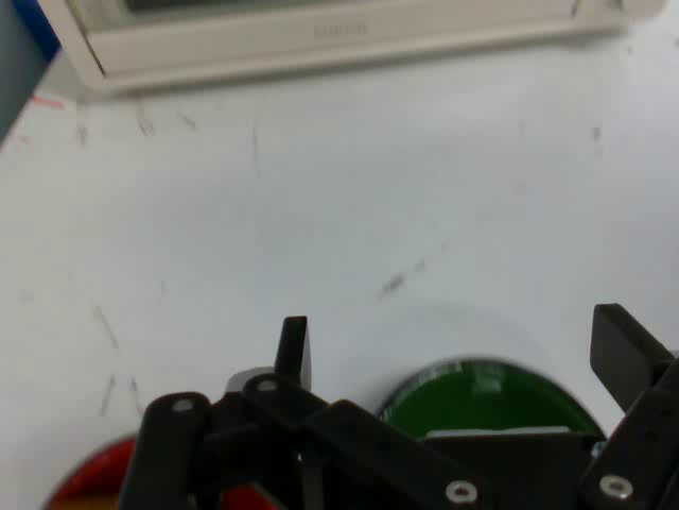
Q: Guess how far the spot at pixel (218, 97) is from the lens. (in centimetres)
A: around 53.8 cm
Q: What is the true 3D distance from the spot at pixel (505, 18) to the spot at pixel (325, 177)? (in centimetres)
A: around 21.1 cm
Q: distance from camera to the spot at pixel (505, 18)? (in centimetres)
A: around 53.9 cm
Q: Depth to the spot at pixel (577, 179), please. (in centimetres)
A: around 46.9 cm
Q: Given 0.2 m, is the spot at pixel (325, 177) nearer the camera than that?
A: nope
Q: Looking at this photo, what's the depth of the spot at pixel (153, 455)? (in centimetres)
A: around 11.5 cm
